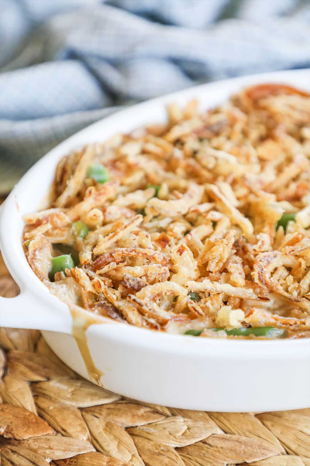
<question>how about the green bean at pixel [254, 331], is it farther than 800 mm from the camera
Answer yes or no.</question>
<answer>no</answer>
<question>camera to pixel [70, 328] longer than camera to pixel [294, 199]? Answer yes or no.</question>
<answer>no</answer>
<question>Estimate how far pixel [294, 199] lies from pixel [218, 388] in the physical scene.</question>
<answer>Between pixel [218, 388] and pixel [294, 199], the distance is 152 mm.</answer>
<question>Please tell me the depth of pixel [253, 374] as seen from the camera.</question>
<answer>Seen from the camera, pixel [253, 374] lies at a depth of 334 mm.</answer>
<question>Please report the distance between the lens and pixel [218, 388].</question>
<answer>The depth at pixel [218, 388] is 346 mm.</answer>
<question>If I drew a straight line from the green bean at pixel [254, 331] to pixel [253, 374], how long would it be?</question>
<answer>Pixel [253, 374] lies at a distance from the green bean at pixel [254, 331] of about 22 mm.</answer>
